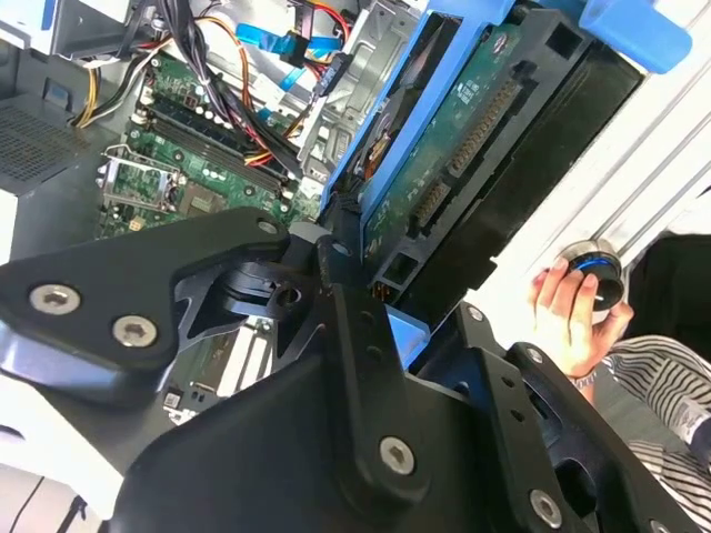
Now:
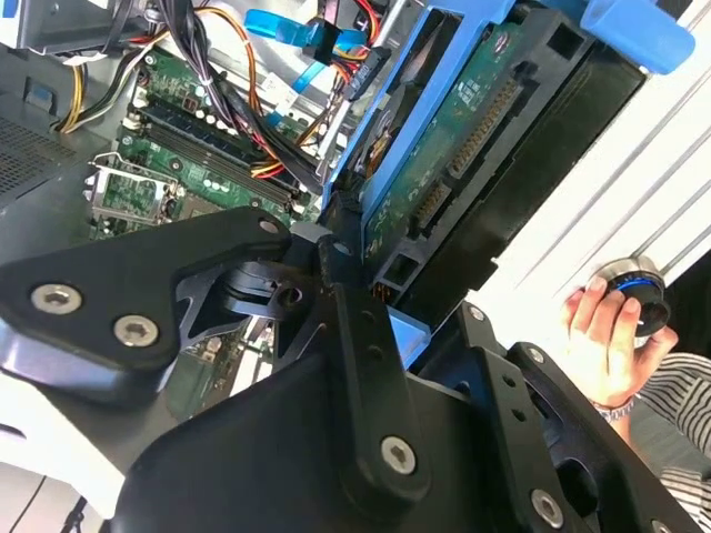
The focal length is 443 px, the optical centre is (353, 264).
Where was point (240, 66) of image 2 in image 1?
[234, 67]
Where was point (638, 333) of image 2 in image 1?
[596, 307]
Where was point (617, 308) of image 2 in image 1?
[577, 284]
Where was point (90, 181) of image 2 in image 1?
[102, 170]
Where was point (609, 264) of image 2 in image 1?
[571, 246]
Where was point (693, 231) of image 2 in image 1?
[645, 215]
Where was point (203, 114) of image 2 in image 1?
[202, 110]
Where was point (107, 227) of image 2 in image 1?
[116, 212]
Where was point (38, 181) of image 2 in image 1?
[59, 168]
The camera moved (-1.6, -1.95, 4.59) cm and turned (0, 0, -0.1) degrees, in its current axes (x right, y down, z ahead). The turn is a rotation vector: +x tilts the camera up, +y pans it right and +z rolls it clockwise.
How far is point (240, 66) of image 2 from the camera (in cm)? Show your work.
In image 1: (234, 67)
Lens distortion: small
With the camera's turn undone = (234, 67) rotated by (0, 0, 0.1) degrees = (234, 67)
Disparity in x = 234 - 240 = -6 px, too small to triangulate
Estimated depth ≈ 35.0 cm
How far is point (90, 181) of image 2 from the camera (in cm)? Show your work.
In image 1: (102, 170)
Lens distortion: small
With the camera's turn undone = (102, 170) rotated by (0, 0, 0.1) degrees = (102, 170)
Disparity in x = 102 - 90 = 12 px
Pixels from centre = 102 - 353 = -251 px
Depth = (focal length · move right - pixels from centre · move ahead) / disparity = (443 · (-1.6) - (-251) · 4.59) / 12 = (-708.8 - (-1152.09)) / 12 = 443.29 / 12 = 36.9 cm
